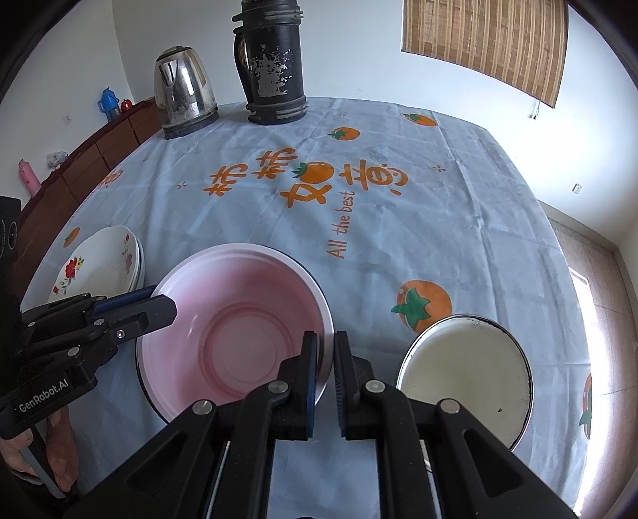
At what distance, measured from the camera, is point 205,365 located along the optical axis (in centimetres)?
15.1

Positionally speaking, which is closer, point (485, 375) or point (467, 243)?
point (485, 375)

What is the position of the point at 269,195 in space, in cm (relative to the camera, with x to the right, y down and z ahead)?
(-6.4, -9.8, 28.7)

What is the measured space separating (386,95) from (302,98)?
4.268ft

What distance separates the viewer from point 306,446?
0.139 meters

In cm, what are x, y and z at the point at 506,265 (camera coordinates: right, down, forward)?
(20.9, -1.1, 21.9)

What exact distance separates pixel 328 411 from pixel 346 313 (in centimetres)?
7.9

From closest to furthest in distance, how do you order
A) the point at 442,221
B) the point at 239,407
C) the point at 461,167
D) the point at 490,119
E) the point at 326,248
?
the point at 239,407 → the point at 326,248 → the point at 442,221 → the point at 461,167 → the point at 490,119

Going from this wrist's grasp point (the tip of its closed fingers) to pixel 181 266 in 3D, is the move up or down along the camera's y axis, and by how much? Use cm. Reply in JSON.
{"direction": "up", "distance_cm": 4.2}

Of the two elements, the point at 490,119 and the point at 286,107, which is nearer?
the point at 286,107

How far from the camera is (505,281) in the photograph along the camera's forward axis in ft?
0.684

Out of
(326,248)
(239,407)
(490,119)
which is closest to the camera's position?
(239,407)

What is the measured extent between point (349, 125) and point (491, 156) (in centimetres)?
30.2

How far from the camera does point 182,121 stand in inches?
17.41

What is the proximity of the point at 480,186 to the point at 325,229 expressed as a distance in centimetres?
26.2

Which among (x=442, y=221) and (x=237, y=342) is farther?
(x=442, y=221)

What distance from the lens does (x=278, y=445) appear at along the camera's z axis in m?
0.140

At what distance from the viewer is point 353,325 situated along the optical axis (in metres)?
0.191

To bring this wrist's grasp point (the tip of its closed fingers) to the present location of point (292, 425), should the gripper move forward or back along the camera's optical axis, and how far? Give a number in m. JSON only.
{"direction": "back", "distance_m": 0.065}

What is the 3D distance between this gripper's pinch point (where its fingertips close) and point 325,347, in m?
0.015

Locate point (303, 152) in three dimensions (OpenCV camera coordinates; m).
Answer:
(-0.028, -0.190, 0.346)

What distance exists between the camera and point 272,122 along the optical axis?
42.4 cm

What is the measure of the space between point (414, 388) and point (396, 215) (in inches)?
7.16

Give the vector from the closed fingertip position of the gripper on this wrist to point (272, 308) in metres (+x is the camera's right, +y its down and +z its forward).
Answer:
(-0.035, -0.014, 0.035)

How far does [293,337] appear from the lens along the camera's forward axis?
16.0cm

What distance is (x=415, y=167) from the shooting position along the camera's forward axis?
1.052 feet

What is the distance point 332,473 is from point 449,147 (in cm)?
50.9
